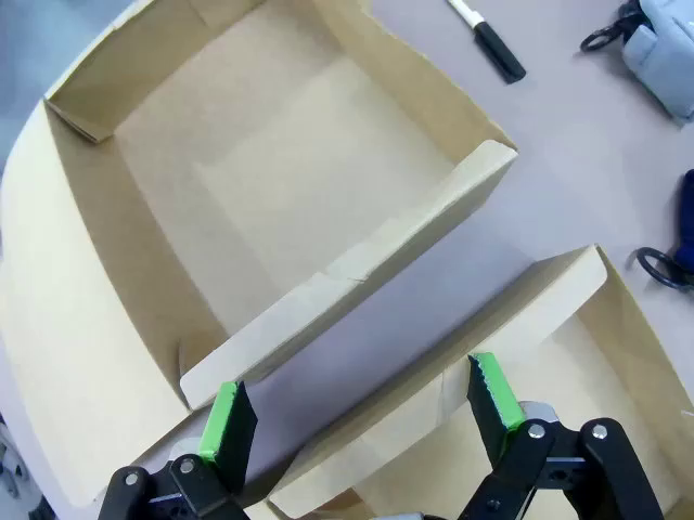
Report the depth value at the point at (85,282). Report lengths in cm. Number only.
Answer:
17.6
Which is more close to camera, the point at (158,439) or the point at (582,445)?
Answer:
point at (582,445)
Range to the point at (529,111)? Report lengths in cm. Number only.
Answer:
23.5
depth check: the point at (642,22) vs the point at (396,411), which is farther
Answer:
point at (642,22)
I'd like the distance from the camera to the point at (103,351). Report lengths in cm. Number only.
Answer:
17.4
